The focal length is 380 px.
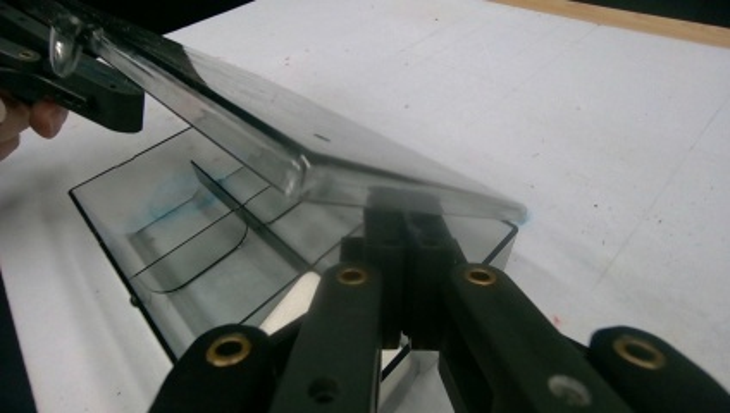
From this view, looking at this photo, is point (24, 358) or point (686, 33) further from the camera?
point (686, 33)

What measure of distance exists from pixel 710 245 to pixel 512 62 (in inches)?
8.23

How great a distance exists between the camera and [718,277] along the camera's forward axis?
0.558 ft

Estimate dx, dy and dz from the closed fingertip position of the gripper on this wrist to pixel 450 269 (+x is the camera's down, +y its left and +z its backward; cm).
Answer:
(0.6, -0.9, 3.7)

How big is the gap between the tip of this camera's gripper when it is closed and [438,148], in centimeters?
15.4

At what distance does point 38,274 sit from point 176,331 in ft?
0.35

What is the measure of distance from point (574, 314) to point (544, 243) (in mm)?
40

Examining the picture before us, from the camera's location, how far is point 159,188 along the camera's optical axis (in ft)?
0.83

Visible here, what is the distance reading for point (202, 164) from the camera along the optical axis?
0.27m

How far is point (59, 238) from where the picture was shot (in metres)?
0.23

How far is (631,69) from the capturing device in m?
0.30

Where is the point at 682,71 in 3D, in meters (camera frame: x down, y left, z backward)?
(-0.106, -0.250, -0.292)

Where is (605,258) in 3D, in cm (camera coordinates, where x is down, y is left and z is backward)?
(2.6, -11.8, -18.3)

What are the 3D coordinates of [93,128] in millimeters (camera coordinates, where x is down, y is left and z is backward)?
(-67, 233, -320)

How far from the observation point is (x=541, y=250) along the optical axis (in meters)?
0.19

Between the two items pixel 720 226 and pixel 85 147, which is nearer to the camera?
pixel 720 226

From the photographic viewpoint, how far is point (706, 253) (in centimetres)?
18.0

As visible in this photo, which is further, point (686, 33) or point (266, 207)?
point (686, 33)

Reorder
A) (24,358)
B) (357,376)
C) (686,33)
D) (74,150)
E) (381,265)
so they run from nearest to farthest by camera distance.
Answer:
(357,376), (381,265), (24,358), (74,150), (686,33)

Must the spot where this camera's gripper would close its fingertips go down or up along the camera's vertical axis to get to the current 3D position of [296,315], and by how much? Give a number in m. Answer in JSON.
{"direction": "down", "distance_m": 0.037}

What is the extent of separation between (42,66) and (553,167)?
284 millimetres

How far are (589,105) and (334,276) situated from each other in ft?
0.91

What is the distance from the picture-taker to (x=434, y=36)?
1.236 feet

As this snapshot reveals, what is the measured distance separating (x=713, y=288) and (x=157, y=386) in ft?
0.82

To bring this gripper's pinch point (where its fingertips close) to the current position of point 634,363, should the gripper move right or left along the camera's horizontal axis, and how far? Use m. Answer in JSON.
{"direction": "right", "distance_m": 0.030}

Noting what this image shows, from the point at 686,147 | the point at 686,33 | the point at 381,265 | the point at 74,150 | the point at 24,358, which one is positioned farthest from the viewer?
the point at 686,33

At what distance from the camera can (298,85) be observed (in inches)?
13.16
